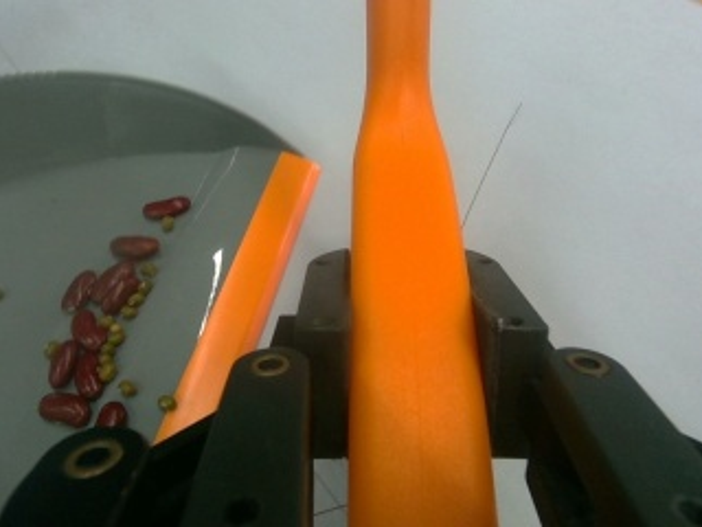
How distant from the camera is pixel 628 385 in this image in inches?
2.59

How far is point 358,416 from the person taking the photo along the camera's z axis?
0.076 metres

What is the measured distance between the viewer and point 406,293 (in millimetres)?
87

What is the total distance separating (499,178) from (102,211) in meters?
0.158

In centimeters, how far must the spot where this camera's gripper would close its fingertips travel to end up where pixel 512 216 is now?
9.0

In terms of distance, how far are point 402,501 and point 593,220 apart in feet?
0.493

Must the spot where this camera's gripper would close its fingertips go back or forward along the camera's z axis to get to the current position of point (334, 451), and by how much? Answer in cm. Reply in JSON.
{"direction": "back", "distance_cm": 3.3}

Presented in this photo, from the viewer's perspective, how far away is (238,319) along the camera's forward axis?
15.4 centimetres

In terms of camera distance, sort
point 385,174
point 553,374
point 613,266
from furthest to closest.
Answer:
point 613,266 → point 385,174 → point 553,374

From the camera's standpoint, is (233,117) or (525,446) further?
(233,117)

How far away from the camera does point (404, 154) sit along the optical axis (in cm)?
11.2

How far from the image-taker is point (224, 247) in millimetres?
178

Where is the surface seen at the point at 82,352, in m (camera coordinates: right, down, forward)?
(-0.088, 0.029, 0.157)

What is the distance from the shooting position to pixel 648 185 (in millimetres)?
189

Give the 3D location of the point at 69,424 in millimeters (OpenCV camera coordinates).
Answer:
(-85, 49, 145)

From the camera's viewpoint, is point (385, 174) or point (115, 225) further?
point (115, 225)

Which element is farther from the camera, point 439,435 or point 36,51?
point 36,51

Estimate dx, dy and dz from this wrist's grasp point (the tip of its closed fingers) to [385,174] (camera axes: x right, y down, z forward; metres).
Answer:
(-0.003, -0.026, -0.005)

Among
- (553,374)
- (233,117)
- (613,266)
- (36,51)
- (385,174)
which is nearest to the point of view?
(553,374)

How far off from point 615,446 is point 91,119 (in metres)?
0.211

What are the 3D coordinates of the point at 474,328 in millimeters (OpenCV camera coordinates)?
(22, 11, 84)

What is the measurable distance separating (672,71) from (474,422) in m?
0.233

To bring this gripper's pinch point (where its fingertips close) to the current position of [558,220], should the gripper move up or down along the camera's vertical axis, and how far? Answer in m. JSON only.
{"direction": "up", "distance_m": 0.023}

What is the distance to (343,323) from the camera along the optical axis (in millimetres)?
79

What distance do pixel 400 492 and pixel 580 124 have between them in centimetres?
19.2

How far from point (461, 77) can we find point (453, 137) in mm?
39

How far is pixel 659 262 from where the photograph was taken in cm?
17.1
